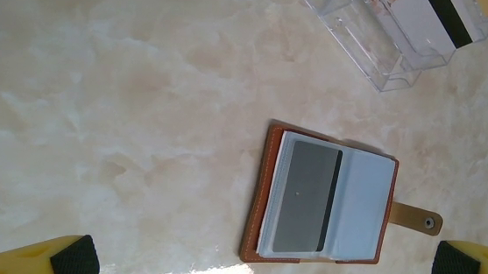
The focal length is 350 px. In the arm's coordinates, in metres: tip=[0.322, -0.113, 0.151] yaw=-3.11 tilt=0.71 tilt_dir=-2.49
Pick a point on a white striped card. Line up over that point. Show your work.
White striped card: pixel (426, 4)
Spot straight below the gripper: (134, 173)
Offset right in the image ≈ 0.199 m
Offset up in the image ≈ 0.119 m
Image right, in the arm's axes = (cos(yaw), sin(yaw)) = (cos(-3.11), sin(-3.11)) = (-1.000, -0.032)
Image up, in the arm's axes = (-sin(yaw), cos(yaw)) = (0.032, -1.000)
Move = offset right * image right + offset up * image up = 0.199 * (-1.000, -0.032) + 0.119 * (0.032, -1.000) = (-0.195, -0.125) m
Goal = tip + move = (0.322, -0.113) + (-0.195, -0.125) = (0.127, -0.238) m
Distance to move = sqrt((-0.195)^2 + (-0.125)^2) = 0.232 m
Lined up already (within 0.02 m)? 0.232 >= 0.02, so no
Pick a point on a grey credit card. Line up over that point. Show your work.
Grey credit card: pixel (304, 196)
Spot straight below the gripper: (134, 173)
Offset right in the image ≈ 0.124 m
Offset up in the image ≈ -0.029 m
Image right, in the arm's axes = (cos(yaw), sin(yaw)) = (cos(-3.11), sin(-3.11)) = (-1.000, -0.032)
Image up, in the arm's axes = (-sin(yaw), cos(yaw)) = (0.032, -1.000)
Move = offset right * image right + offset up * image up = 0.124 * (-1.000, -0.032) + (-0.029) * (0.032, -1.000) = (-0.125, 0.025) m
Goal = tip + move = (0.322, -0.113) + (-0.125, 0.025) = (0.197, -0.088) m
Distance to move = sqrt((-0.125)^2 + 0.025^2) = 0.127 m
Lined up already (within 0.02 m)? 0.127 >= 0.02, so no
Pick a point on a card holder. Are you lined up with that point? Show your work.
Card holder: pixel (370, 196)
Spot straight below the gripper: (134, 173)
Offset right in the image ≈ 0.202 m
Offset up in the image ≈ -0.039 m
Image right, in the arm's axes = (cos(yaw), sin(yaw)) = (cos(-3.11), sin(-3.11)) = (-1.000, -0.032)
Image up, in the arm's axes = (-sin(yaw), cos(yaw)) = (0.032, -1.000)
Move = offset right * image right + offset up * image up = 0.202 * (-1.000, -0.032) + (-0.039) * (0.032, -1.000) = (-0.203, 0.033) m
Goal = tip + move = (0.322, -0.113) + (-0.203, 0.033) = (0.119, -0.080) m
Distance to move = sqrt((-0.203)^2 + 0.033^2) = 0.206 m
Lined up (within 0.02 m)? 0.206 >= 0.02, so no
